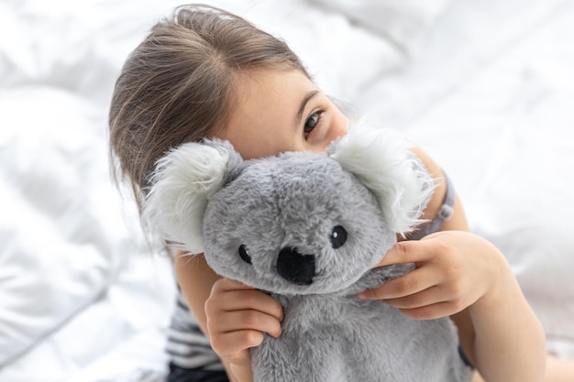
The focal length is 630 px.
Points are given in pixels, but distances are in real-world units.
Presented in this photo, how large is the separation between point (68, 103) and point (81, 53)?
9 centimetres

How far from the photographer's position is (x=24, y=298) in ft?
3.16

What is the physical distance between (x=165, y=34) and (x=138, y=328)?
51 centimetres

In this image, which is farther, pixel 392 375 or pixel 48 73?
pixel 48 73

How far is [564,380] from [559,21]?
85 cm

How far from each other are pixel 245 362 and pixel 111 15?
795 mm

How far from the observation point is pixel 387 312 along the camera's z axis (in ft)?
2.06

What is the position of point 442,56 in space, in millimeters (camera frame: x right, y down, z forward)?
(341, -296, 1390)

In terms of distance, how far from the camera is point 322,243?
0.49m

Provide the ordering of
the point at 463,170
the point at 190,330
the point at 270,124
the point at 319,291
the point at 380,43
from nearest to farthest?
the point at 319,291, the point at 270,124, the point at 190,330, the point at 463,170, the point at 380,43

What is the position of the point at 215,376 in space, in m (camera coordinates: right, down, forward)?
(-0.10, 0.27, 0.90)

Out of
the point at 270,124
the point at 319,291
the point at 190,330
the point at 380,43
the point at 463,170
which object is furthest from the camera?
the point at 380,43

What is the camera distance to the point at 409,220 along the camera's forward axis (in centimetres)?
55

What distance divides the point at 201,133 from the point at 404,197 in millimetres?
220

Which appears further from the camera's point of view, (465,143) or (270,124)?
(465,143)

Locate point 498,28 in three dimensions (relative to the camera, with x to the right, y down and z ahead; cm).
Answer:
(47, -36, 140)

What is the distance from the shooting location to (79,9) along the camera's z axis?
3.88 ft

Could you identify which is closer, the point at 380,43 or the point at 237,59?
the point at 237,59

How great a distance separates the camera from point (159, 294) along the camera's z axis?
1062 millimetres

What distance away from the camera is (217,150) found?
21.6 inches

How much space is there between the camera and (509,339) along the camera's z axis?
0.69 metres

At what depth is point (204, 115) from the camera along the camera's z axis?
2.08 ft

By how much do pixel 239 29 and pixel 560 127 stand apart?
633 millimetres
